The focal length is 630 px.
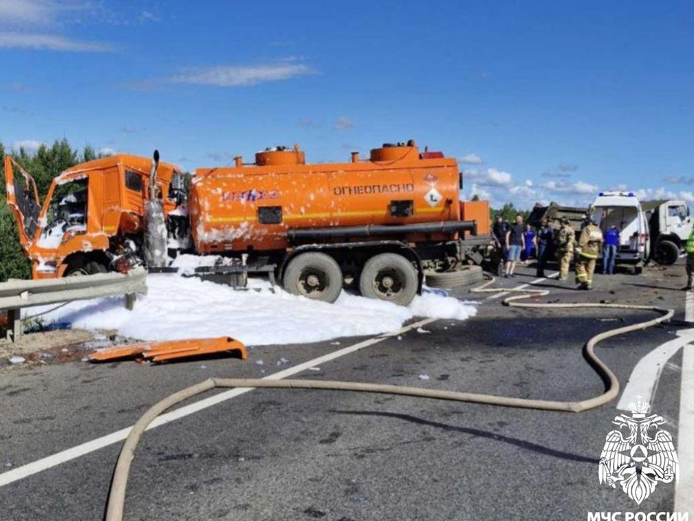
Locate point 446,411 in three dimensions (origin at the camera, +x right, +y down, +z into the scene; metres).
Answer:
(0.75, 1.14, 4.80)

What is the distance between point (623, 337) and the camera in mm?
8076

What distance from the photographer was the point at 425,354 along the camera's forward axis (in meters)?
7.08

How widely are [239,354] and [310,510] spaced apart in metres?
3.71

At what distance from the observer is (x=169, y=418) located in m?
4.61

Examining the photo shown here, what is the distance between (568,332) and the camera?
28.0 ft

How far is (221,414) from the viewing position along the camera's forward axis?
4.71 meters

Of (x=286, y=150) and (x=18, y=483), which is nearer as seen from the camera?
(x=18, y=483)

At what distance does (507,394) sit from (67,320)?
580 centimetres

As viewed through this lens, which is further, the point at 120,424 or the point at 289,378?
the point at 289,378

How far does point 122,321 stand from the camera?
8312 millimetres

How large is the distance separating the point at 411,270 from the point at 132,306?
187 inches

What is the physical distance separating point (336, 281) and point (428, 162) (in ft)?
8.78

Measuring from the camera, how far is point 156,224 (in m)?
11.0

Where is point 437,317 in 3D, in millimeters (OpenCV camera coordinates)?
(1436, 901, 10029)

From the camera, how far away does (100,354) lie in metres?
6.59

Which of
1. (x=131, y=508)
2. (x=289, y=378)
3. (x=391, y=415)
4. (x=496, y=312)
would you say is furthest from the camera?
(x=496, y=312)

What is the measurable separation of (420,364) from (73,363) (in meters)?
3.57

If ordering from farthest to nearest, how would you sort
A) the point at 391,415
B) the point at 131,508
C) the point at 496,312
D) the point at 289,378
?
the point at 496,312 > the point at 289,378 > the point at 391,415 > the point at 131,508

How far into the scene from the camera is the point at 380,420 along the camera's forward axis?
15.0ft

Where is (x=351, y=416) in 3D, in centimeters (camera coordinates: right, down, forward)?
(4, 115, 469)

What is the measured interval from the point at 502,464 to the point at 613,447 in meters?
0.83

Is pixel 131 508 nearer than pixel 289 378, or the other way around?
pixel 131 508
